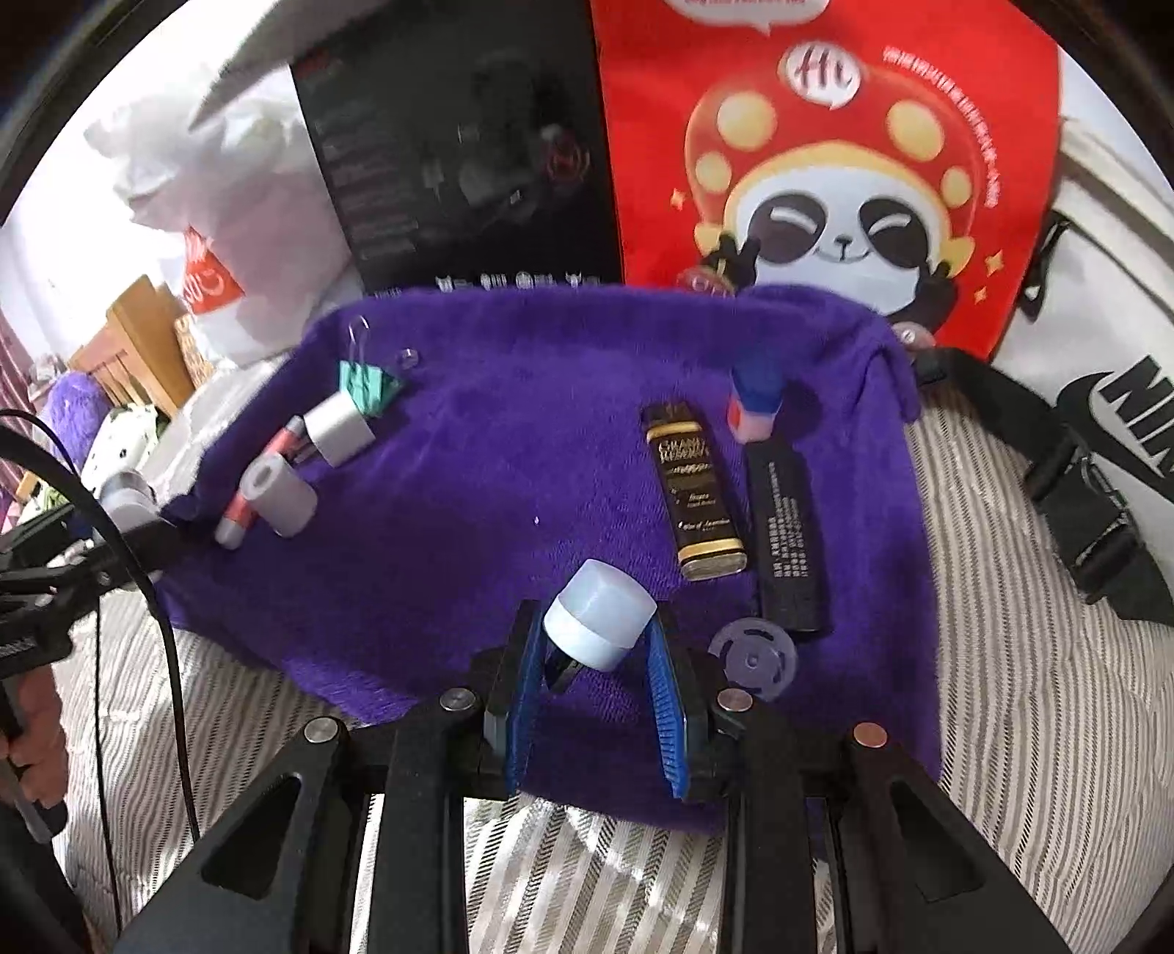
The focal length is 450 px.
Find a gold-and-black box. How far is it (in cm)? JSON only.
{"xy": [694, 490], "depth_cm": 15.9}
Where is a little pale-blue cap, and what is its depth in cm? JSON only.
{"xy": [602, 612], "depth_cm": 10.2}
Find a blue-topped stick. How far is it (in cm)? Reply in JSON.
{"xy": [756, 401], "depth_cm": 15.7}
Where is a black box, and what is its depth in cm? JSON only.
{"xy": [789, 530], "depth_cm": 14.3}
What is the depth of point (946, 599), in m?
0.133
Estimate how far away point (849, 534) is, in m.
0.148
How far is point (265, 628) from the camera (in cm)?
12.1
